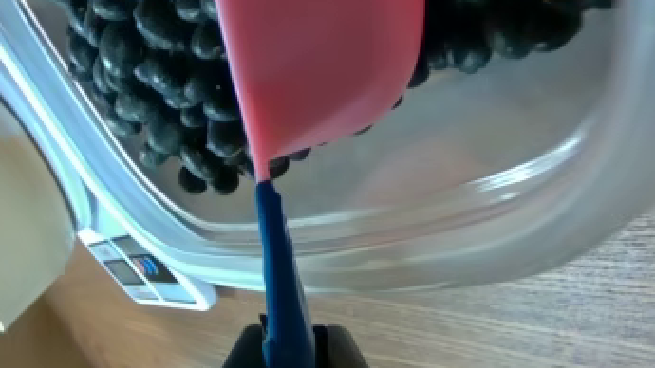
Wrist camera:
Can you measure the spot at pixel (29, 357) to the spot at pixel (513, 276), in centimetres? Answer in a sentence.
Taking depth into account, the spot at pixel (29, 357) and the spot at pixel (513, 276) are 106.5 cm apart.

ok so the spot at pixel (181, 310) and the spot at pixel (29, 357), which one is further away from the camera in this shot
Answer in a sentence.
Measured from the camera, the farther of the spot at pixel (181, 310) and the spot at pixel (29, 357) is the spot at pixel (29, 357).

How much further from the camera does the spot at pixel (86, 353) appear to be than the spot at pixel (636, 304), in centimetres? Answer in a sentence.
From the viewpoint, the spot at pixel (86, 353) is farther than the spot at pixel (636, 304) by approximately 92.5 cm.

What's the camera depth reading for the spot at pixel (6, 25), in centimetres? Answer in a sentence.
In camera coordinates, the spot at pixel (6, 25) has a depth of 15.0 cm.

